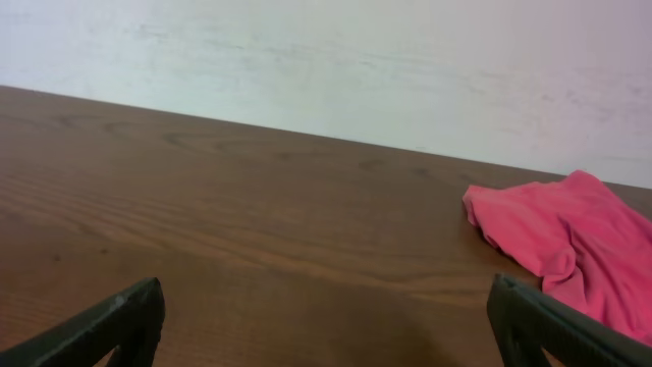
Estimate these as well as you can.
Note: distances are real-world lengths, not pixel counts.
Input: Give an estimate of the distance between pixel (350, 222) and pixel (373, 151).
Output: Roughly 21.4cm in a straight line.
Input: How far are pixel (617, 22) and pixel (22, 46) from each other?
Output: It's about 100.0cm.
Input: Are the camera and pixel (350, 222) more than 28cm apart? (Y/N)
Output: Y
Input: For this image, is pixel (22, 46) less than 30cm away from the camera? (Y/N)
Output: N
